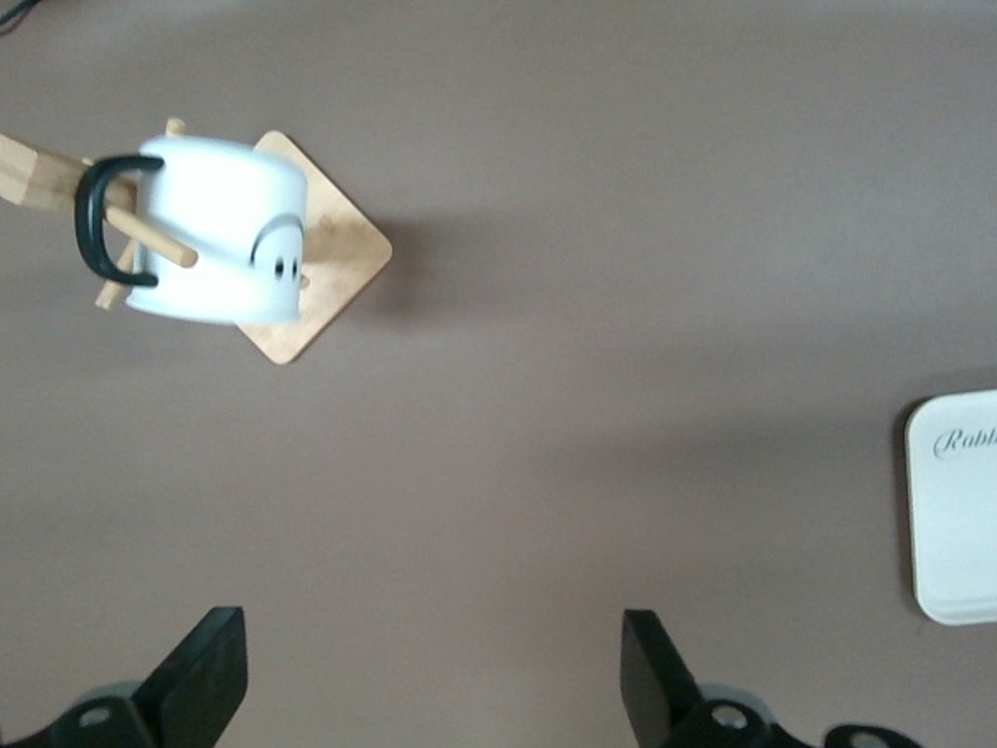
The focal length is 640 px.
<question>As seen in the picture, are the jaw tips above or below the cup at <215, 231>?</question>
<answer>below</answer>
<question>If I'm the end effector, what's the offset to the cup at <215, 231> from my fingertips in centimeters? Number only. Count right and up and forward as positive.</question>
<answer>(-12.1, 13.4, 16.8)</answer>
